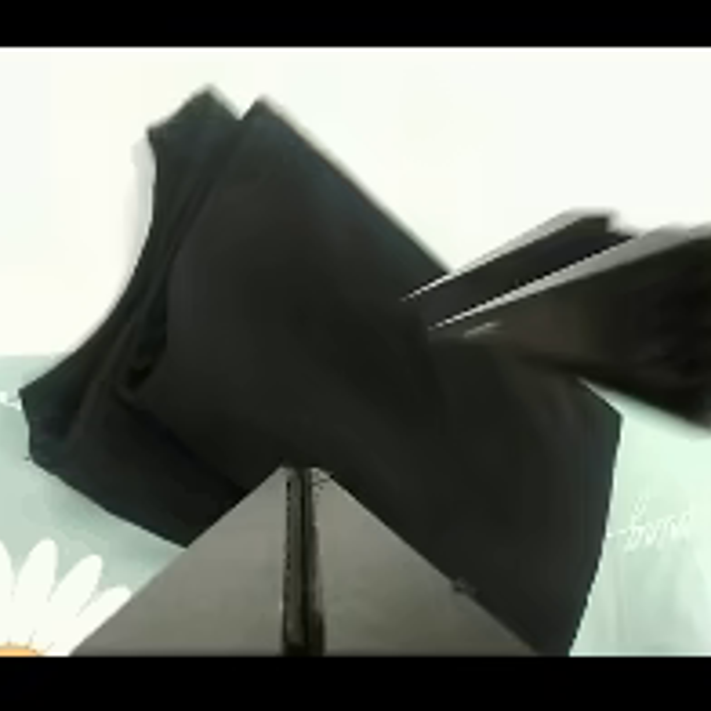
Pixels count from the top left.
(1) Is point (59, 509) more than 40 cm from where the picture was taken? Answer yes or no.
Solution: No.
(2) Is point (226, 310) more than 90 cm from where the picture was taken? Answer yes or no.
Solution: No.
(3) Is point (614, 208) more than 110 cm from where the picture was taken? Answer yes or no.
Solution: No.
(4) Is point (564, 389) more than 28 cm from where the picture was taken? Answer yes or no.
Solution: Yes.
(5) Is point (204, 252) more than 20 cm from where the picture was taken? Answer yes or no.
Solution: Yes.
(6) Is point (484, 455) more than 40 cm from where the picture was taken? Answer yes or no.
Solution: Yes.
(7) Determine whether point (371, 248) is located at a distance greater than 19 cm from the camera. Answer yes or no.
Solution: Yes.
